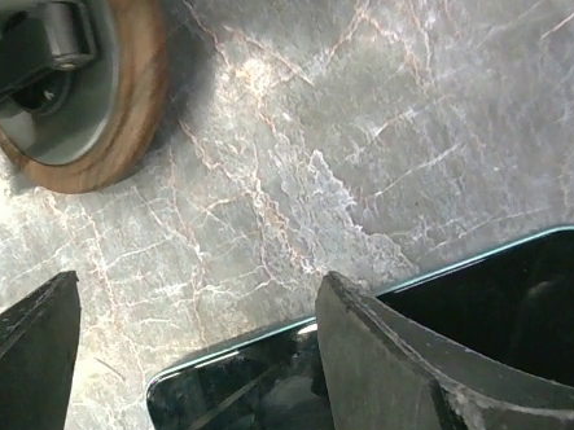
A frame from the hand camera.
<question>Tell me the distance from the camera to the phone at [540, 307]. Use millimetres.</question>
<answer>156 mm from the camera.</answer>
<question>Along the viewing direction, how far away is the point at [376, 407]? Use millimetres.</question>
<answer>Roughly 102 mm from the viewpoint.</answer>
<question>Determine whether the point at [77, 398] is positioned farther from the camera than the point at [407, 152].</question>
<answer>yes</answer>
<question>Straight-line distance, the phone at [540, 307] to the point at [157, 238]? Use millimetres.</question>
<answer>Roughly 119 mm.</answer>
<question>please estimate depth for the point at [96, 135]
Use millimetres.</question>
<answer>Depth: 176 mm.</answer>
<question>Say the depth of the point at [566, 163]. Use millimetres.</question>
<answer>It's 157 mm away.</answer>
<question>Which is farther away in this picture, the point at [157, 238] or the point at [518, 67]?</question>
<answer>the point at [157, 238]</answer>
